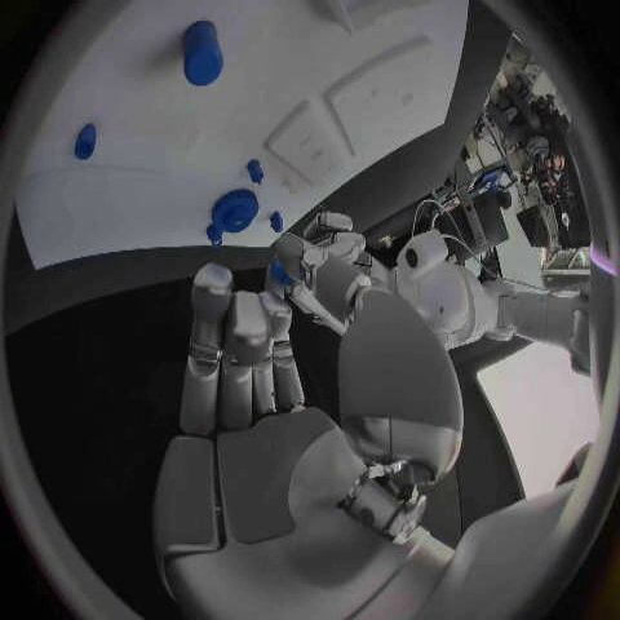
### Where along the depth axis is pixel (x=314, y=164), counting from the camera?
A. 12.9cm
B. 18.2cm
B

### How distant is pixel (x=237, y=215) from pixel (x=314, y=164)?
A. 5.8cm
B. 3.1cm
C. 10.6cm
C

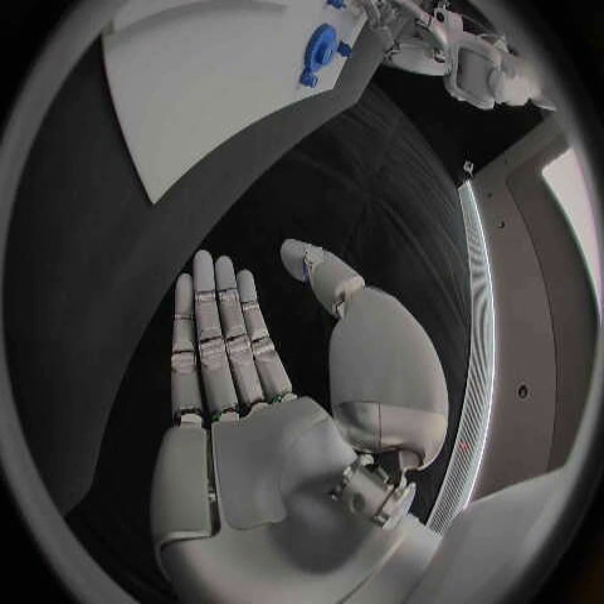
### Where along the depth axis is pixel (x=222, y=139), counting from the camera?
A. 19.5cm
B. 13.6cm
B

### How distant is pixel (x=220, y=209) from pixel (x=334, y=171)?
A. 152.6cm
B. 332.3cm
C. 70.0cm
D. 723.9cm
C

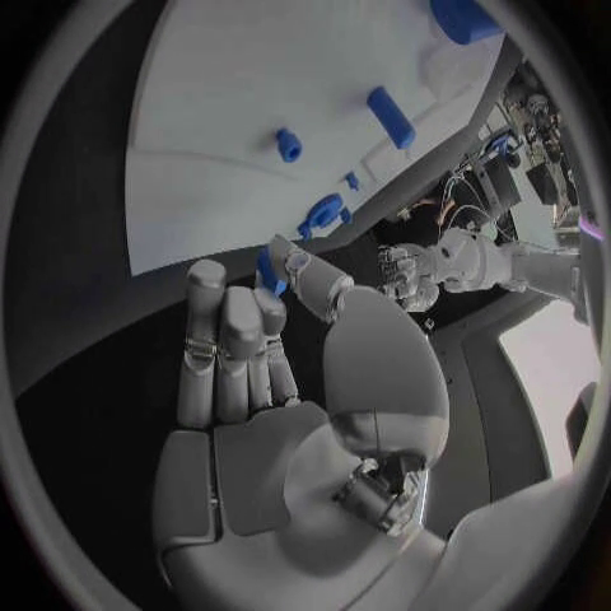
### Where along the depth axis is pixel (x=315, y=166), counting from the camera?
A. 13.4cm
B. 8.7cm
A

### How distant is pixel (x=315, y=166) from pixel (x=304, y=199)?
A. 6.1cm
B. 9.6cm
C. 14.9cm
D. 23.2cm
A

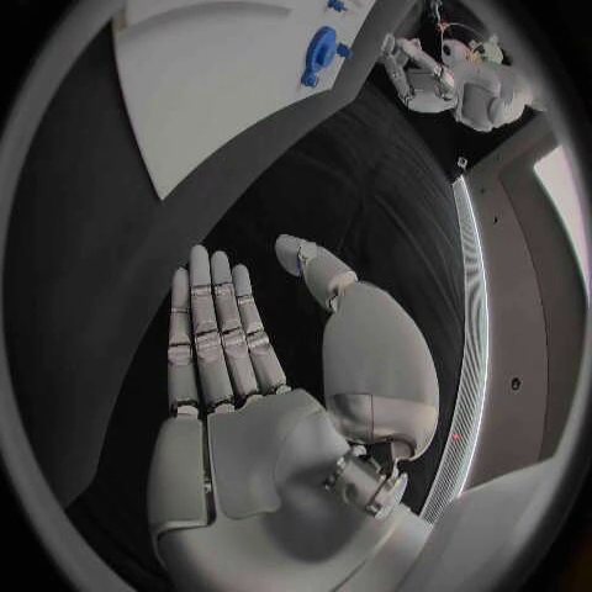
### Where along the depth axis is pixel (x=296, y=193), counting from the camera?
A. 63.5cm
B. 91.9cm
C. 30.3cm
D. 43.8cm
A

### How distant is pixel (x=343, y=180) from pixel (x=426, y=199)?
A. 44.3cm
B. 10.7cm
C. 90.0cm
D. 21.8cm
C

